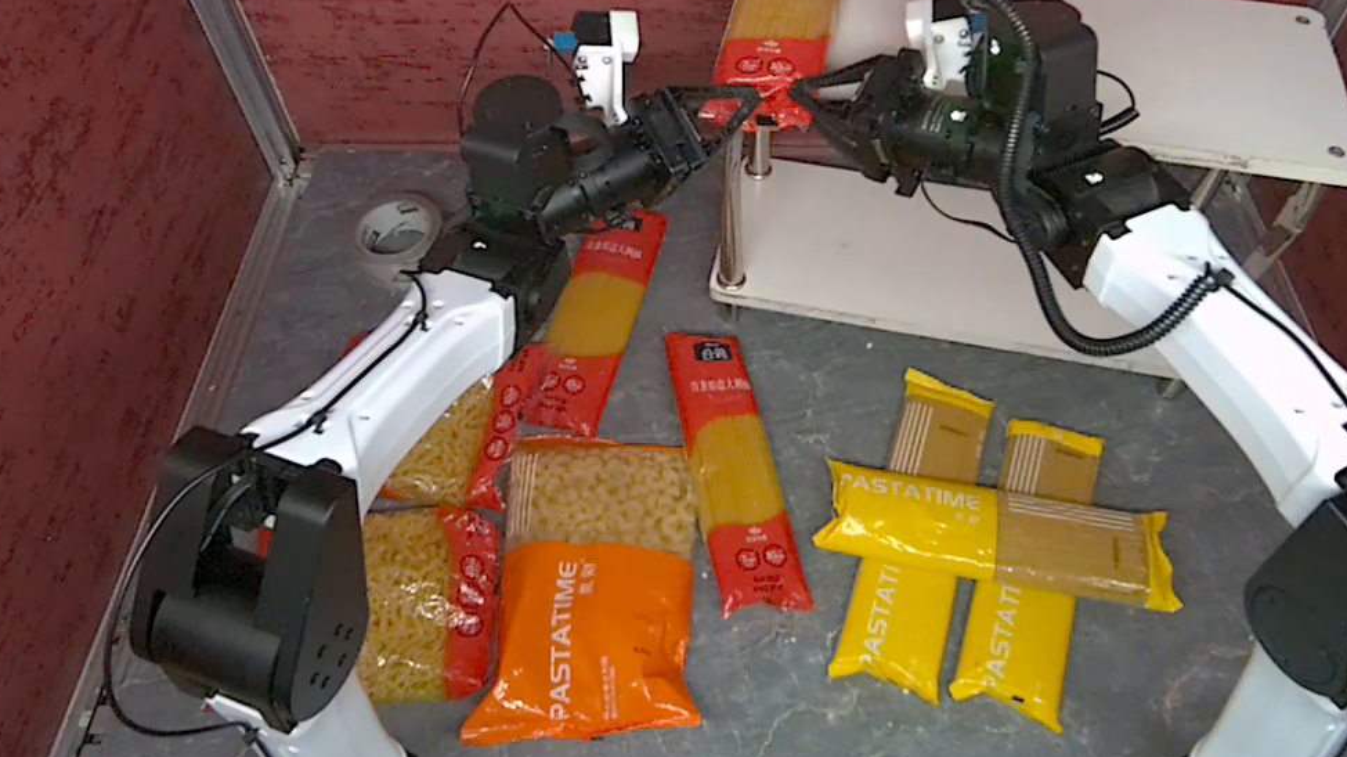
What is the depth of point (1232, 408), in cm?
52.3
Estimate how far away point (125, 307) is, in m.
0.944
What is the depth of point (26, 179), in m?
0.811
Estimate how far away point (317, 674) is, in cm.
47.4
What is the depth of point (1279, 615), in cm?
51.1
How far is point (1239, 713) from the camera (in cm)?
60.5
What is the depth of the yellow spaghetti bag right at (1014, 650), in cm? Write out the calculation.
Opposite edges: (957, 642), (1070, 658)
True size ≈ 9.8 cm
Size in the image = √((1070 - 957)² + (658 - 642)²) = 114 px
Focal length ≈ 1000 px
Depth = focal length × true size / size in the image = 1000 × 9.8 / 114 = 86.0 cm
